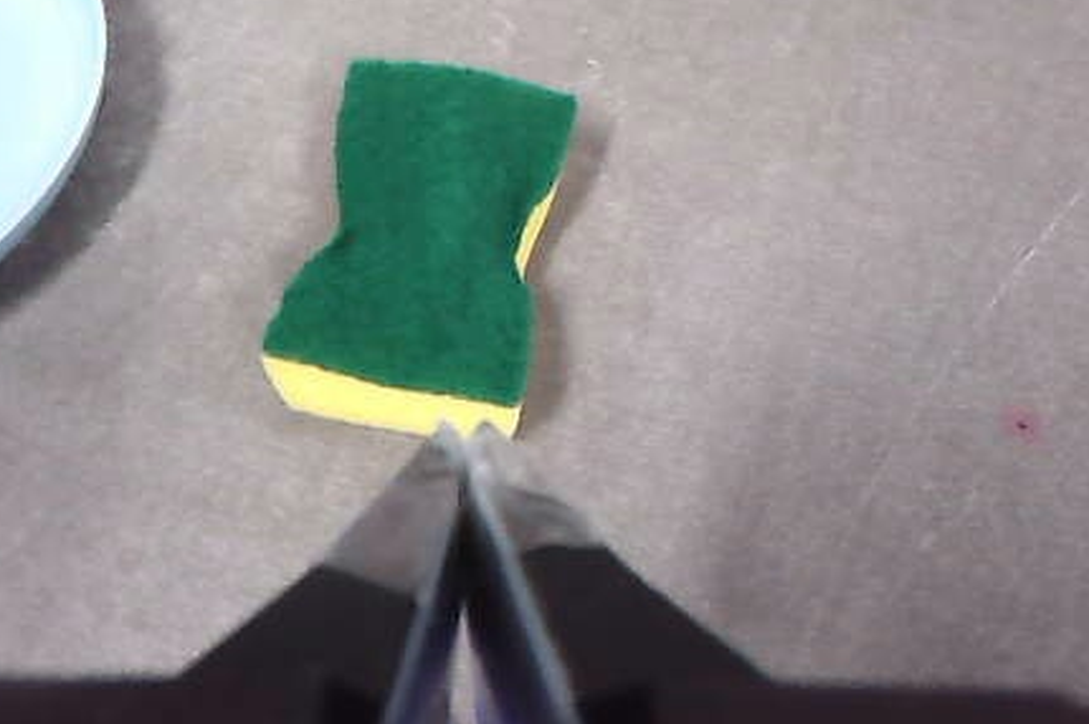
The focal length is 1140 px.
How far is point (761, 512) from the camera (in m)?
0.299
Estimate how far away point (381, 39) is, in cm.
38.6
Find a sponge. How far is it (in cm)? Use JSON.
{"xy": [403, 330], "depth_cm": 29.0}
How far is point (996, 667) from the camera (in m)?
0.279
